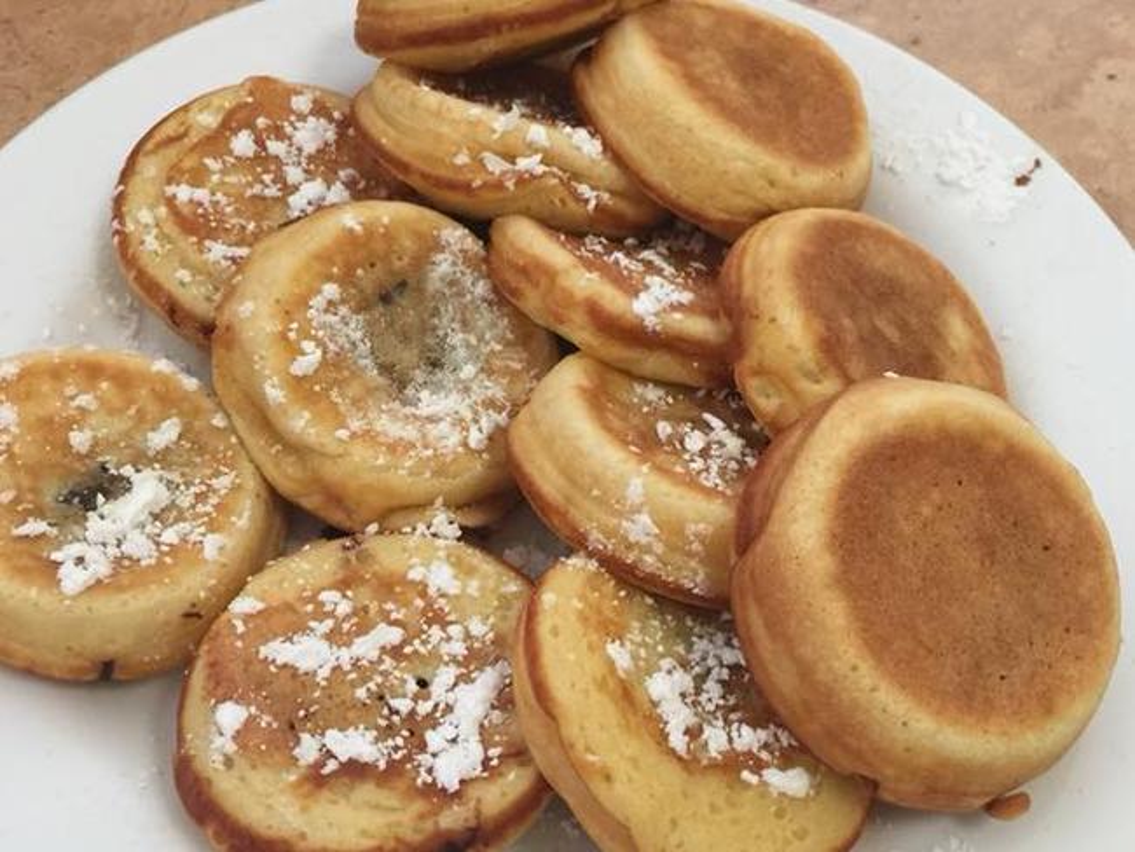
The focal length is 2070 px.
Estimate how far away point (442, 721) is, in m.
0.346
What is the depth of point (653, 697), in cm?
33.9
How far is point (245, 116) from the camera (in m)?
0.410
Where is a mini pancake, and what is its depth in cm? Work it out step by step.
Position in the image: (924, 592)
Opposite edges: (851, 390), (1001, 791)
Size in the image = √((1001 − 851)² + (791 − 390)²) = 428 px
True size ≈ 6.8 cm
Distance = focal length × true size / size in the image = 2070 × 6.8 / 428 = 32.9 cm
